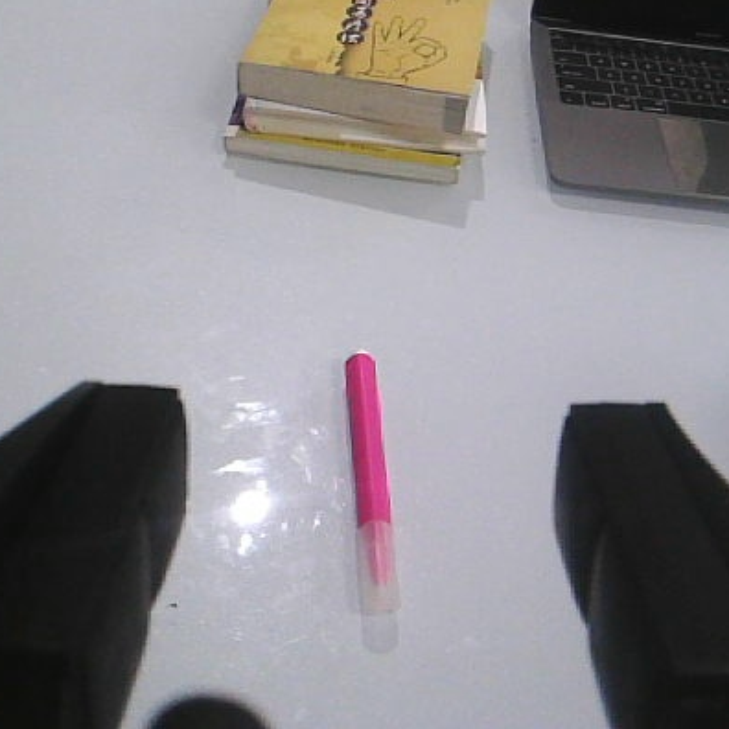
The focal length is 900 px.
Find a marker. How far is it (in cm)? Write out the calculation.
Location: (372, 488)
Opposite edges: (357, 352), (381, 612)
Apparent span = √((381 − 357)² + (612 − 352)²) = 261 px
Physical span ≈ 12.6 cm
Distance from the camera = focal length × physical span ÷ apparent span = 900 × 12.6 ÷ 261 = 43.4 cm
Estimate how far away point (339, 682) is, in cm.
36.0
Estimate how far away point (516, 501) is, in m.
0.428
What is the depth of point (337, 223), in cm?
55.1
